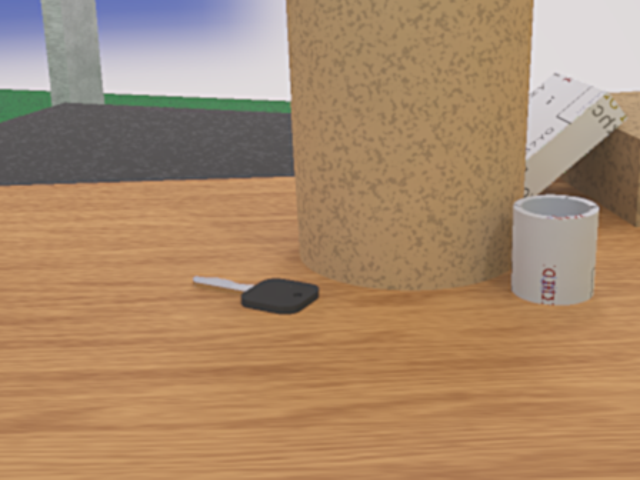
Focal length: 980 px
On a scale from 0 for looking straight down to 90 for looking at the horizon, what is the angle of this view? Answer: 71 degrees
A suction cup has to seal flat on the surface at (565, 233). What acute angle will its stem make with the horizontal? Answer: 0 degrees
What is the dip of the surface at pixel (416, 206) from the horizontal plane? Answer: 89 degrees
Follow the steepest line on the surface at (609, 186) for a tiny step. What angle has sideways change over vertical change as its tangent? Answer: 0 degrees
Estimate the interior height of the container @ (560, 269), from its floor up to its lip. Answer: 0.03 m
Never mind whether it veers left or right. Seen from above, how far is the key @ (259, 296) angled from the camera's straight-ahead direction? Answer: 61 degrees
